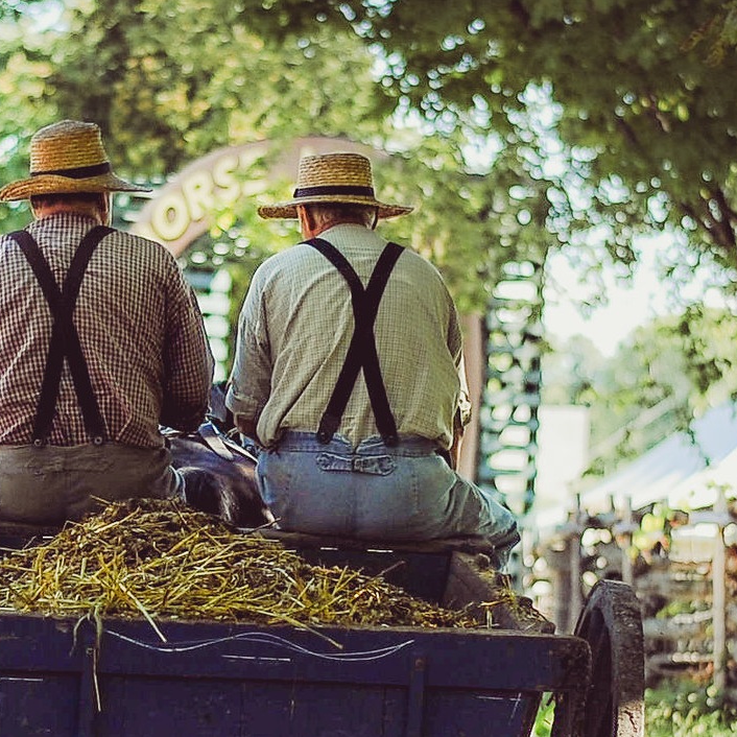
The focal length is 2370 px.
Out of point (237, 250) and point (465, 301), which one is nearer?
point (465, 301)

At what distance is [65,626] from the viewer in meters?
4.95

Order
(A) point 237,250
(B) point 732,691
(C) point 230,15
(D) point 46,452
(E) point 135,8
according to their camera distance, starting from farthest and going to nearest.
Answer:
(E) point 135,8 > (A) point 237,250 > (C) point 230,15 > (B) point 732,691 > (D) point 46,452

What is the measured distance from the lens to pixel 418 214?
23.7m

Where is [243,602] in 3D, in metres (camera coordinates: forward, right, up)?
(5.27, -0.28, -0.52)

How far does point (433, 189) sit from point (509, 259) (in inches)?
44.0

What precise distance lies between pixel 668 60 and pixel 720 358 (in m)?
12.8

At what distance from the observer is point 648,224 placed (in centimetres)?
2515

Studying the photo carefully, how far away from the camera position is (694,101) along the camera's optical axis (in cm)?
1894

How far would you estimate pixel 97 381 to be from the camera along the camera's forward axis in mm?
6185

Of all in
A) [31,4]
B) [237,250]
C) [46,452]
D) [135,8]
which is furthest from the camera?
[31,4]

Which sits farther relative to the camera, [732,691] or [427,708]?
[732,691]

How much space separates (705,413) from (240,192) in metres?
21.1

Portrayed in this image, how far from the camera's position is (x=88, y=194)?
638cm

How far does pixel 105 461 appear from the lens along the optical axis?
6219 mm

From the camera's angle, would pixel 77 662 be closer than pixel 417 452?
Yes

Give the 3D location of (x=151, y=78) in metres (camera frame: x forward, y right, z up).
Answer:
(36.09, -3.21, 4.30)

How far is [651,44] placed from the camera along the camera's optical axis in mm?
17928

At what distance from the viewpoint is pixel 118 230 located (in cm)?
616

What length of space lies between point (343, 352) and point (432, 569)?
0.63 m

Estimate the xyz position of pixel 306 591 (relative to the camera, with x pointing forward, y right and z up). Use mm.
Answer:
(5391, -142, -507)

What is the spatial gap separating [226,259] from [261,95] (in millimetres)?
2357

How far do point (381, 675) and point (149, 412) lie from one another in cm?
159
